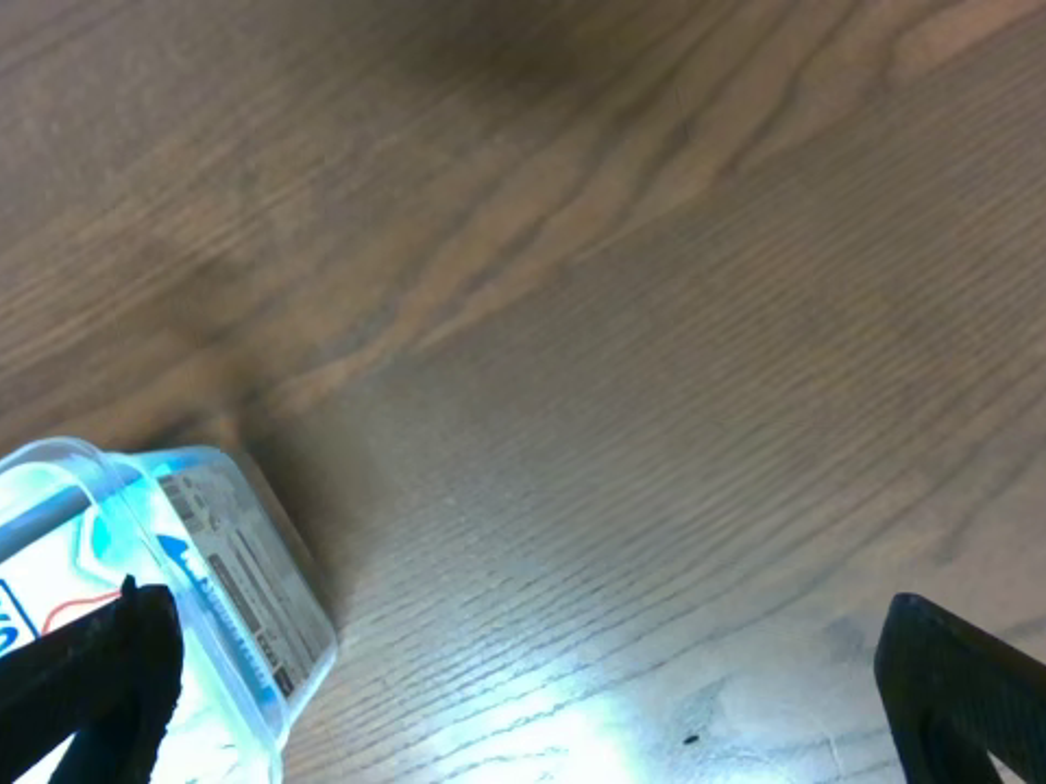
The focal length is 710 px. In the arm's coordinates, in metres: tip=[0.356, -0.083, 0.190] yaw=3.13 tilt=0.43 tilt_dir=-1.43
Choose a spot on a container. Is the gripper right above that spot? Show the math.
Container: pixel (14, 556)
Going straight down, the gripper lands at: (562, 473)
Error right in the picture ~ -0.218 m
Error up in the picture ~ -0.034 m
Picture right, in the arm's axes = (cos(yaw), sin(yaw)) = (cos(3.13), sin(3.13)) = (-1.000, 0.012)
Picture up, in the arm's axes = (-sin(yaw), cos(yaw)) = (-0.012, -1.000)
Move = error right * picture right + error up * picture up = -0.218 * (-1.000, 0.012) + (-0.034) * (-0.012, -1.000) = (0.218, 0.031) m
Goal = tip + move = (0.356, -0.083) + (0.218, 0.031) = (0.574, -0.052) m
Distance to move = sqrt(0.218**2 + 0.031**2) = 0.220 m
Lined up (within 0.02 m)? 0.220 >= 0.02, so no
